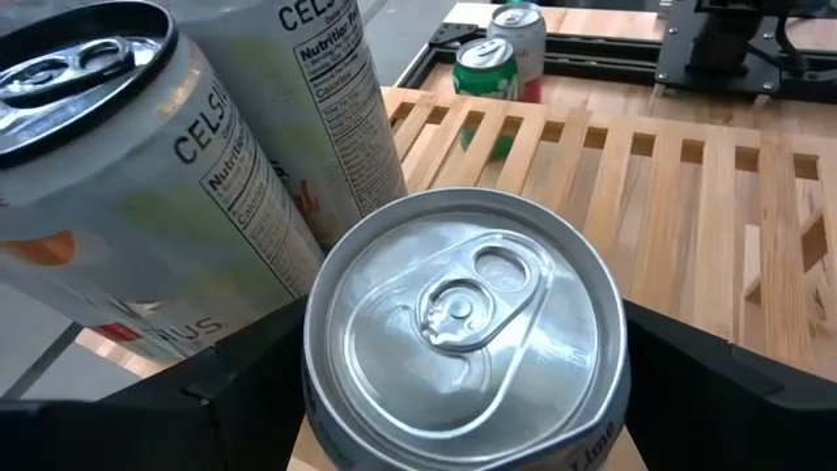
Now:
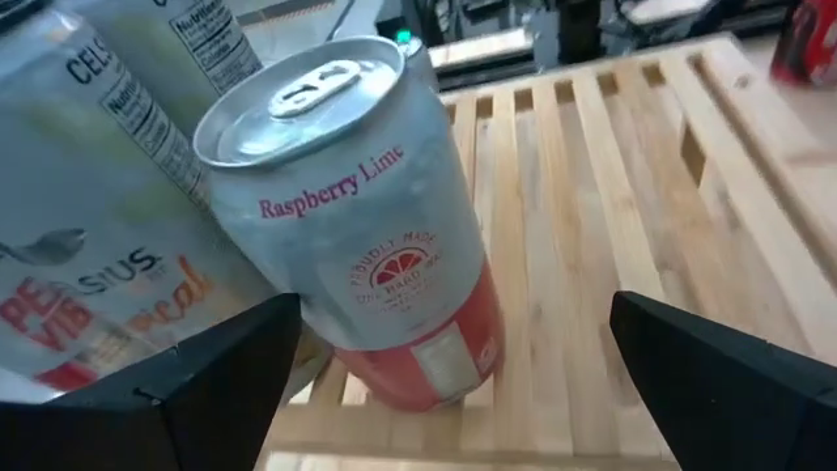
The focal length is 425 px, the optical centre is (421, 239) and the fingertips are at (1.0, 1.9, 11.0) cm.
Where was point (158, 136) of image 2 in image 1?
[253, 205]
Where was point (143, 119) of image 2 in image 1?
[241, 189]
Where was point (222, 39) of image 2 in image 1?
[345, 67]
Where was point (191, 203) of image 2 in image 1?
[272, 272]
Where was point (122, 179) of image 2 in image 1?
[207, 259]
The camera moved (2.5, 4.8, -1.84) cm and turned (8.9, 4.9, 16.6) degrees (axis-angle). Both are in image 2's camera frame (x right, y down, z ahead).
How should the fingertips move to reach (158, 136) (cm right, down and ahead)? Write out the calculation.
Same point in image 1: (253, 205)
Lens distortion: small
Without the rotation = (253, 205) rotated by (-8.9, -4.9, -16.6) degrees = (215, 328)
Parallax in y = 328 - 136 = 192 px
Pixels from centre = 328 - 239 = 89 px
Depth = (focal length × move down - pixels from centre × move ahead) / parallax = (425 × 4.8 - 89 × (-1.84)) / 192 = (2040 - (-163.76)) / 192 = 2203.76 / 192 = 11.5 cm
Right of the camera = (x - centre x) × depth / focal length = (158 - 421) × 11.5 / 425 = -7.1 cm
Down from the camera = (y - centre y) × depth / focal length = (136 - 239) × 11.5 / 425 = -2.8 cm
From the fingertips = (right, down, depth) - fingertips = (-7.1, -2.8, 11.5) - (1.0, 1.9, 11.0) = (-8.1, -4.7, 0.5) cm
Between the fingers? no
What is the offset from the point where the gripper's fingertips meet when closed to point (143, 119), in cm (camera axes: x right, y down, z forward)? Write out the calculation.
Same point in image 1: (241, 189)
Lens distortion: small
Without the rotation = (241, 189) rotated by (-8.9, -4.9, -16.6) degrees = (199, 315)
Parallax in y = 315 - 119 = 196 px
Pixels from centre = 315 - 239 = 76 px
Depth = (focal length × move down - pixels from centre × move ahead) / parallax = (425 × 4.8 - 76 × (-1.84)) / 196 = (2040 - (-139.84)) / 196 = 2179.84 / 196 = 11.1 cm
Right of the camera ≈ -7.4 cm
Down from the camera ≈ -3.2 cm
From the fingertips = (right, down, depth) - fingertips = (-7.4, -3.2, 11.1) - (1.0, 1.9, 11.0) = (-8.4, -5.1, 0.1) cm
Between the fingers? no
